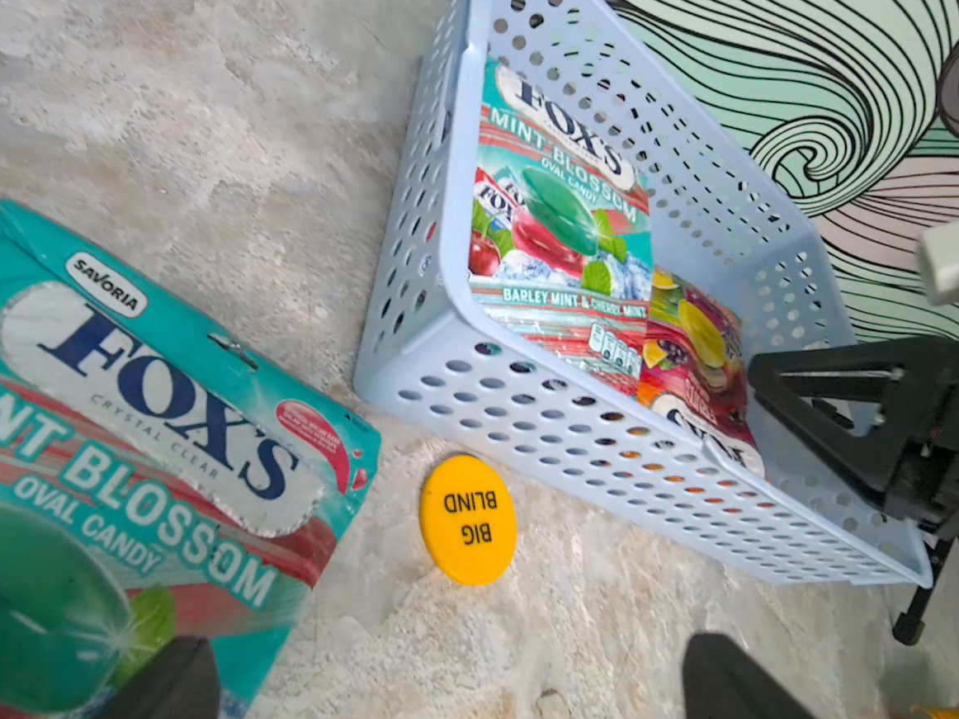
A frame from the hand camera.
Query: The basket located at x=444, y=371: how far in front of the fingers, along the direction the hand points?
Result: 104 mm
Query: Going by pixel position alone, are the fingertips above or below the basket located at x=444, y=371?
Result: below
